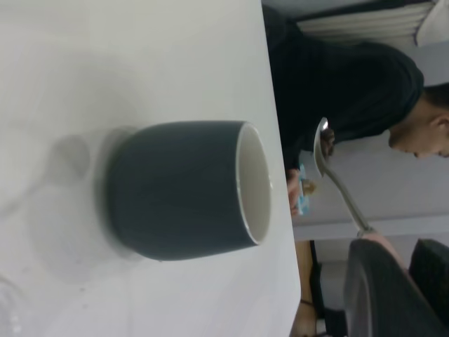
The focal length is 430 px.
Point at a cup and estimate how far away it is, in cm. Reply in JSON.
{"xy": [182, 189], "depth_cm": 24.1}
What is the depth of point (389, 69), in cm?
102.9
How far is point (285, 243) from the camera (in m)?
0.768
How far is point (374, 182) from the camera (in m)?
1.446
